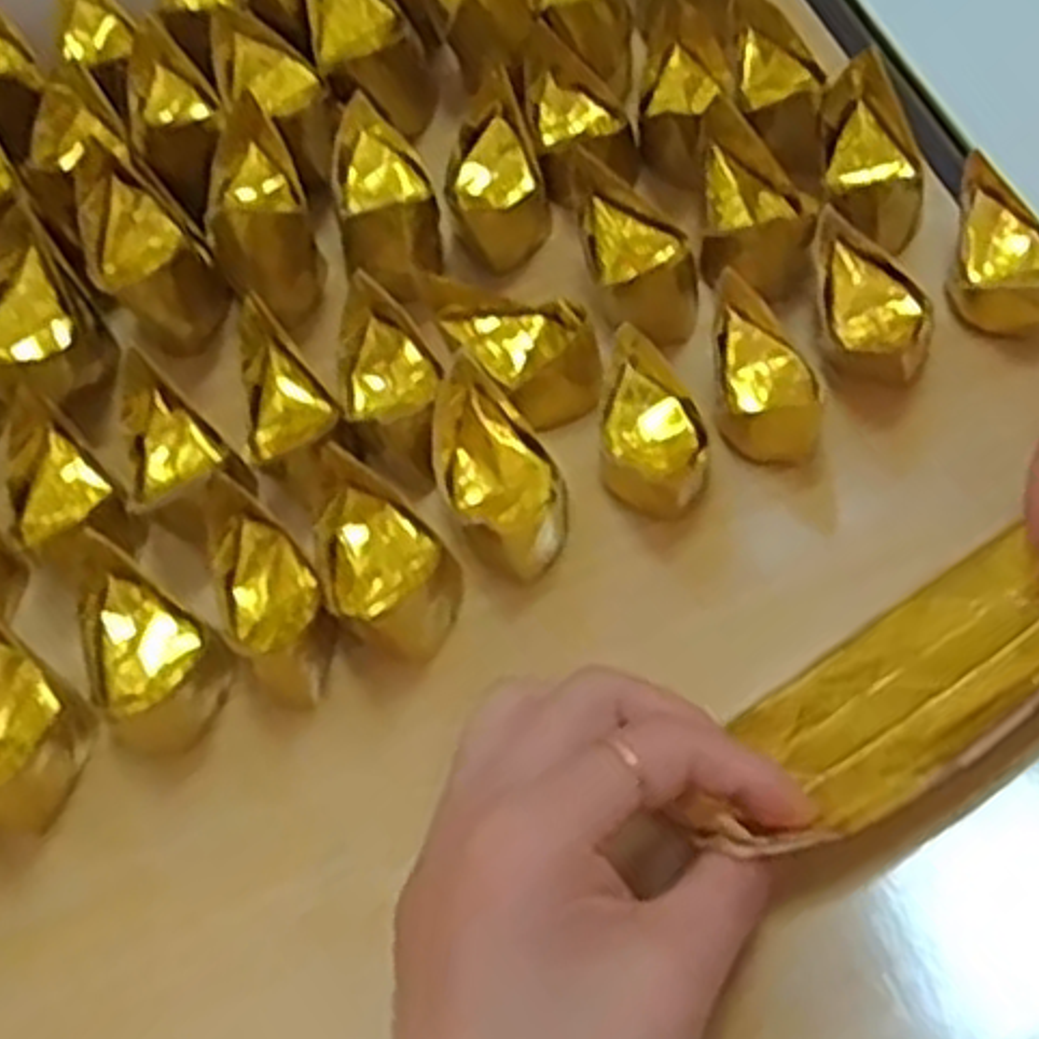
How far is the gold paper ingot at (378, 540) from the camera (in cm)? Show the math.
Edge pixels: (318, 466), (456, 618)
Physical size: about 5.8 cm
Apparent size = sqrt((456 - 318)^2 + (618 - 466)^2) = 205 px
Focal length: about 1270 px
Distance from the camera = focal length * physical size / apparent size = 1270 * 5.8 / 205 = 35.9 cm
